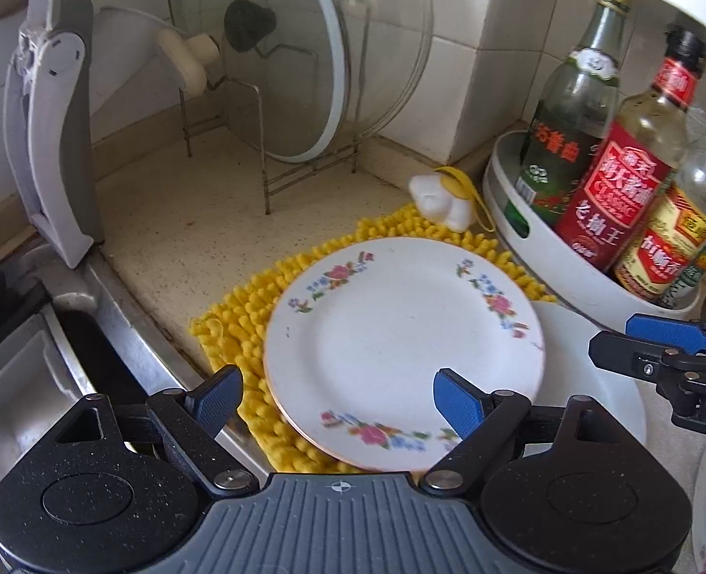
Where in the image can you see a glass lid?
(322,61)

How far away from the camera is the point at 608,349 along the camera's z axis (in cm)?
13.8

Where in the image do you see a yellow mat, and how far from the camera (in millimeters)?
[250, 312], 227 millimeters

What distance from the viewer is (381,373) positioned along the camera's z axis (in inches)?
8.28

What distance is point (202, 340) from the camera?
0.21 meters

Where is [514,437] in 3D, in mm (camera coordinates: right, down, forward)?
(40, 37, 77)

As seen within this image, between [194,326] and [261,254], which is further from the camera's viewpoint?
[261,254]

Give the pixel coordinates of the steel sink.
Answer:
(19, 389)

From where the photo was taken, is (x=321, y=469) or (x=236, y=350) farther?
(x=236, y=350)

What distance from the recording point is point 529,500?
50 millimetres

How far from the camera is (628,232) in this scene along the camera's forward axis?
0.702 feet

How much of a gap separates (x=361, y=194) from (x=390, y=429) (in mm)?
246

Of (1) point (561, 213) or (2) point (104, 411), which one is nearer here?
(2) point (104, 411)

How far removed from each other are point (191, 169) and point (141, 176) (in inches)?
2.47

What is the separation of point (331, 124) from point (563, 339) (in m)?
0.24

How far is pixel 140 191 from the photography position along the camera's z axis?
0.33 metres

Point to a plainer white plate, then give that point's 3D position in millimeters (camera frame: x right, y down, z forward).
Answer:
(587, 374), at (179, 66, 225)

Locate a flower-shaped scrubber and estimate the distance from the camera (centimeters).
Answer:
(443,201), 28.7 centimeters

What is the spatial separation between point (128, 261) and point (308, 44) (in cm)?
24.6

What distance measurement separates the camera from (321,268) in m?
0.26

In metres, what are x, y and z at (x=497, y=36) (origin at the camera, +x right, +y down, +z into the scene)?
(0.137, -0.232, 0.254)

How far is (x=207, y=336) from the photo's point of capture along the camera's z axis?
21.3 centimetres
